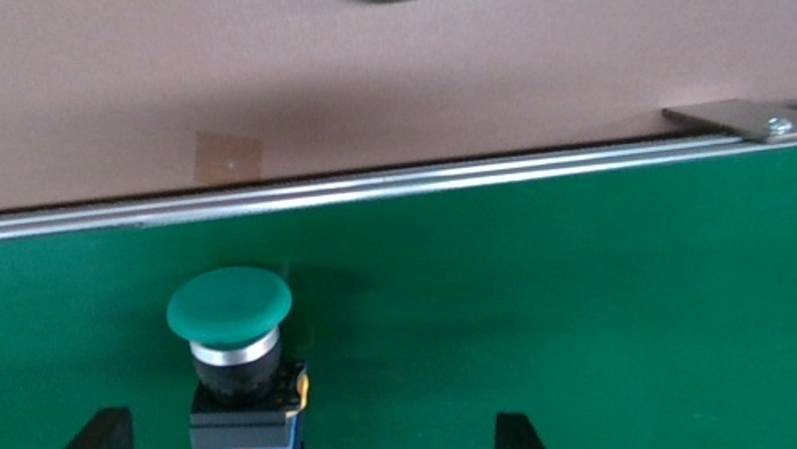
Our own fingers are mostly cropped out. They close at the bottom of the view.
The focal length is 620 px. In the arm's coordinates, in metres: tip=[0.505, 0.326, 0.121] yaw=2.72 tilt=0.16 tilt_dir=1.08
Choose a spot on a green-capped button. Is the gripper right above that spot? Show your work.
Green-capped button: at (235, 379)
Going straight down, the gripper lands at: (329, 332)
Gap right in the image ≈ -0.028 m
Gap up in the image ≈ -0.001 m
Image right, in the arm's axes = (cos(yaw), sin(yaw)) = (cos(2.72), sin(2.72)) = (-0.912, 0.409)
Image up, in the arm's axes = (-sin(yaw), cos(yaw)) = (-0.409, -0.912)
Move = gap right × image right + gap up × image up = -0.028 × (-0.912, 0.409) + (-0.001) × (-0.409, -0.912) = (0.026, -0.011) m
Target = tip + move = (0.505, 0.326) + (0.026, -0.011) = (0.531, 0.315) m
Distance to move = √(0.026² + (-0.011)²) = 0.028 m
Lined up (within 0.02 m)? 0.028 ≥ 0.02, so no
